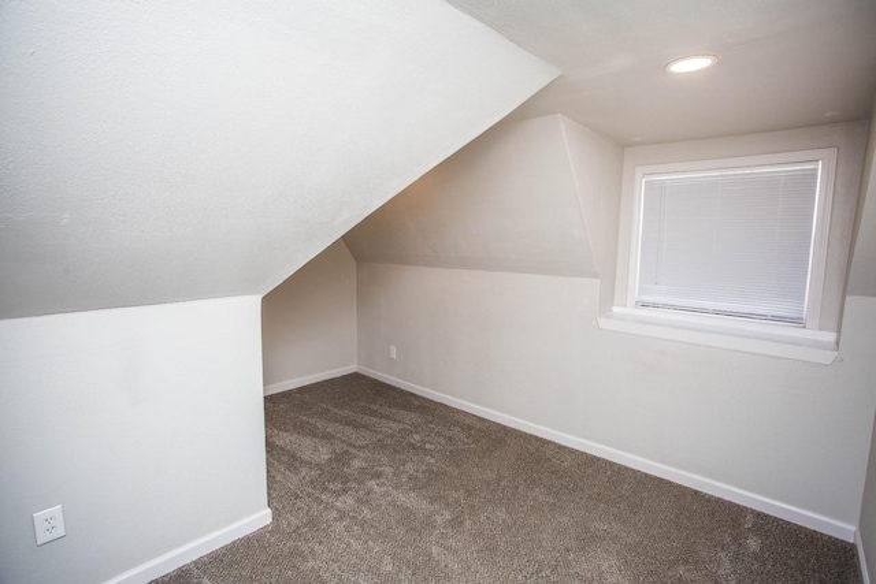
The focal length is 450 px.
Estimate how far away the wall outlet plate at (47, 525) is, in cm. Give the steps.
Edge pixels: (46, 509), (51, 541)
Physical size ~ 11.7 cm
Apparent size = sqrt((51 - 46)**2 + (541 - 509)**2) = 32 px
Depth = focal length * physical size / apparent size = 450 * 11.7 / 32 = 164.5 cm
